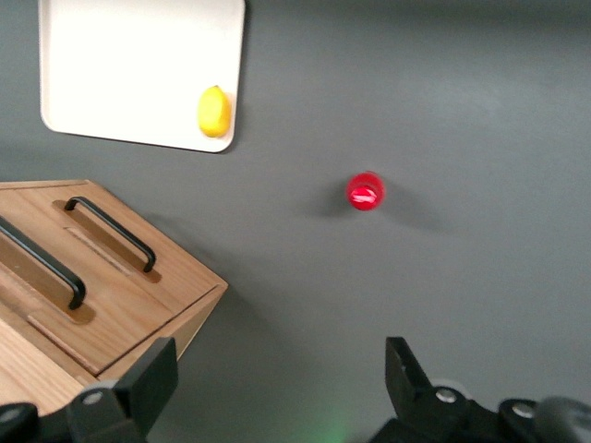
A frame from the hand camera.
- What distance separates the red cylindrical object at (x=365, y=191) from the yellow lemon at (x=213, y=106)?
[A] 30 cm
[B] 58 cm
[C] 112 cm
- A
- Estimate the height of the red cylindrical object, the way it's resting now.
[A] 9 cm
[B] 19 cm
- B
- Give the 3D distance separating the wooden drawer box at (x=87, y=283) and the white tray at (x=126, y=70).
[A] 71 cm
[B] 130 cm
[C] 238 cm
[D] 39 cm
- D
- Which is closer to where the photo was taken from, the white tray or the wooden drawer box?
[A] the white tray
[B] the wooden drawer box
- B
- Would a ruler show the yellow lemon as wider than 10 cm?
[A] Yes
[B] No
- B
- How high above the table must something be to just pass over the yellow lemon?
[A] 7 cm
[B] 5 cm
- B
